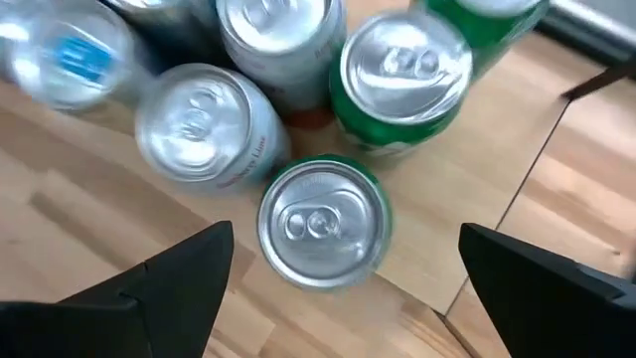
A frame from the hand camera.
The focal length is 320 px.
### Is it the surface at (352, 294) or the surface at (529, 147) that's closer to the camera?
The surface at (529, 147).

### How much further away from here is the surface at (64, 183) than the surface at (367, 127)?
179 mm.

### whether the surface at (167, 99) is farther from the viewer than the surface at (531, 87)
True or false?
False.

### Guess how far the surface at (556, 28) is from the lens.
296 mm.

### Please estimate how far the surface at (352, 294) lies from the surface at (529, 147).
195 mm.

